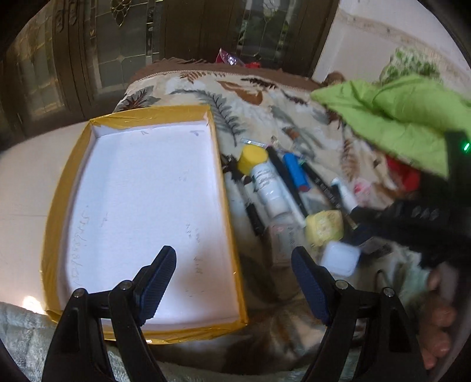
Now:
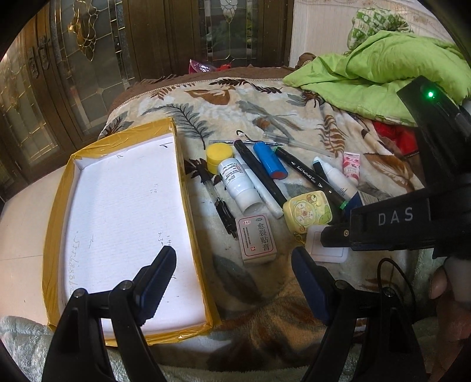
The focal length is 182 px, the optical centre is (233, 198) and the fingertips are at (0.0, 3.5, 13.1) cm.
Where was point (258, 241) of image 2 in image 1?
[288, 248]
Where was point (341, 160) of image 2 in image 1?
[354, 185]
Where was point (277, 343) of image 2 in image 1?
[291, 339]
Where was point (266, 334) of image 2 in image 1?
[284, 331]
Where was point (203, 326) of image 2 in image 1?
[236, 324]
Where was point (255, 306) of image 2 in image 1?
[274, 305]
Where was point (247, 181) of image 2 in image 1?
[278, 189]
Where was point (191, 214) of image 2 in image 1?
[228, 211]
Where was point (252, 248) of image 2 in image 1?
[282, 254]
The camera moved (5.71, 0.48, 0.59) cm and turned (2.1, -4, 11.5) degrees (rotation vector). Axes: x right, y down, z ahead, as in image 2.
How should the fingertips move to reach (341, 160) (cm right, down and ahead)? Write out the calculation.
In image 1: (354, 185)
Lens distortion: too large to triangulate
Depth ≈ 28.0 cm
Right of the camera ≈ 19.3 cm
Down from the camera ≈ -6.8 cm
From the fingertips = (right, down, depth) - fingertips = (19.3, -6.8, 28.0) - (0.0, 3.5, 13.1) = (19.3, -10.3, 14.9) cm
Between the fingers? no
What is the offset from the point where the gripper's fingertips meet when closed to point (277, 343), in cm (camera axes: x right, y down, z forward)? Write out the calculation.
In image 1: (291, 339)
Lens distortion: too large to triangulate
Depth ≈ 11.7 cm
Right of the camera ≈ 3.8 cm
Down from the camera ≈ 12.6 cm
From the fingertips = (right, down, depth) - fingertips = (3.8, 12.6, 11.7) - (0.0, 3.5, 13.1) = (3.8, 9.1, -1.4) cm
Between the fingers? no
